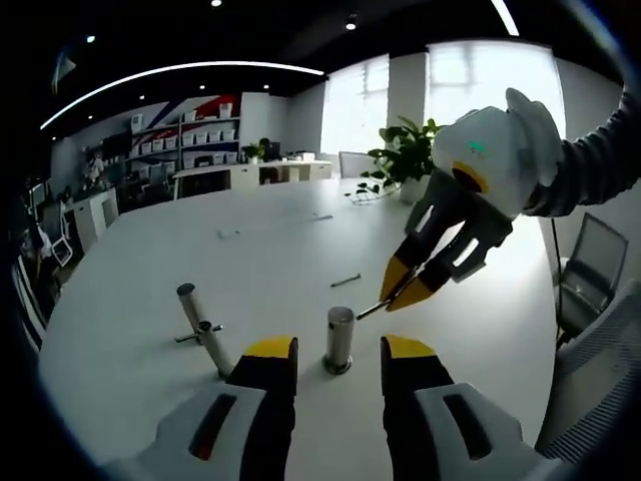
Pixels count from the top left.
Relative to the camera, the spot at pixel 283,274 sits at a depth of 12.0 in.
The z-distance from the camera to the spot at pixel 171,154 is 131.3 in.
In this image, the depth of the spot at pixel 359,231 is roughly 18.9 in.
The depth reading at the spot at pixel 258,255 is 13.9 in.
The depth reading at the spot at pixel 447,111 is 77.2 in.
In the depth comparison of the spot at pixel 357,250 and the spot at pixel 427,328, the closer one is the spot at pixel 427,328.
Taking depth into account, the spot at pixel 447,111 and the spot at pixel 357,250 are 104.3 in apart.
